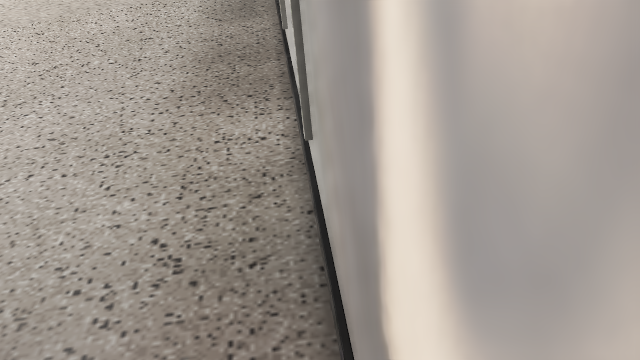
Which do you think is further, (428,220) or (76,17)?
(76,17)

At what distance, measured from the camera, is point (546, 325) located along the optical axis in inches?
4.71

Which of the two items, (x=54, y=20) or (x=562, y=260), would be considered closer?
(x=562, y=260)

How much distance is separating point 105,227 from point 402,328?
88.0cm

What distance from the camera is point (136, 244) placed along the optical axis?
101.0 cm

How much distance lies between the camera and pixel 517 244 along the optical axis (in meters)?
0.130

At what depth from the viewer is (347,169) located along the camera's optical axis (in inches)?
18.79

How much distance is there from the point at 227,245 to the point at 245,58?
968 mm

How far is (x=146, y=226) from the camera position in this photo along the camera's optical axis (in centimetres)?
105.6

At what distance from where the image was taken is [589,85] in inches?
3.60

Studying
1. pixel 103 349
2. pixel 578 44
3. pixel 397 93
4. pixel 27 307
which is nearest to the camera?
pixel 578 44

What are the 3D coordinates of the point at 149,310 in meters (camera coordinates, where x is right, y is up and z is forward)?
(-0.257, -0.197, 0.864)

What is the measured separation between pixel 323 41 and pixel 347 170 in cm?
14.3

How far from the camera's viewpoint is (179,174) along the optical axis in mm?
1212

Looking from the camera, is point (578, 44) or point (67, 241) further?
point (67, 241)

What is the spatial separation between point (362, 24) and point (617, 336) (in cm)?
24.0

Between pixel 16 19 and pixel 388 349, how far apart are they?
266.5 cm

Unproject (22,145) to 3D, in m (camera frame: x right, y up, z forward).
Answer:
(-0.727, 0.084, 1.398)

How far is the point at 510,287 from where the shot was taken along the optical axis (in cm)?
13.8

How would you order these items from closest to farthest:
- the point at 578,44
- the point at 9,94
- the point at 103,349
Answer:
the point at 578,44
the point at 103,349
the point at 9,94

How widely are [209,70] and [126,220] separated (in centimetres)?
78.4

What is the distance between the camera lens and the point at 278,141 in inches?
51.35

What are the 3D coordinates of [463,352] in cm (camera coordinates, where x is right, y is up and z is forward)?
(4.7, -5.7, 18.8)
